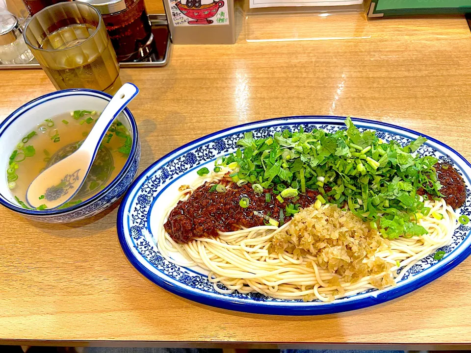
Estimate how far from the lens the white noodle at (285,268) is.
Roughly 37.3 cm.
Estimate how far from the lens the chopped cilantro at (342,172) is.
Roughly 37.4 cm.
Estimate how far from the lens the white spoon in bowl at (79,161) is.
Roughly 39.5 cm.
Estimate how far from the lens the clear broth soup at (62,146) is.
Roughly 41.7 cm.
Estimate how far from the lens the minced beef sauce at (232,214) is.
Roughly 38.5 cm.
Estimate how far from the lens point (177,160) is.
Roughly 42.3 cm.
